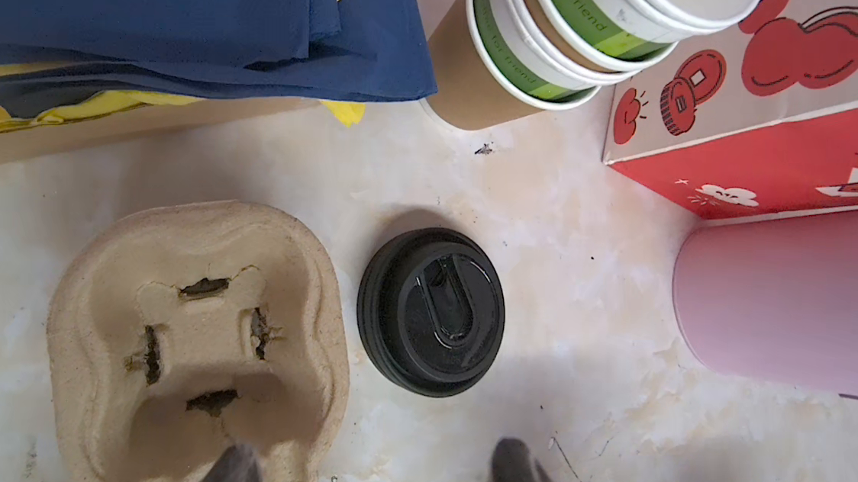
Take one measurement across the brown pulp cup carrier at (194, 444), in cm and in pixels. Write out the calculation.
Physical size ≈ 9.7 cm
Opposite edges: (63, 460), (340, 427)
Apparent size = √((340 - 63)² + (460 - 427)²) = 279 px
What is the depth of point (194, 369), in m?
0.23
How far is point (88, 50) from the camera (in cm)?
22.5
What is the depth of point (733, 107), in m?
0.29
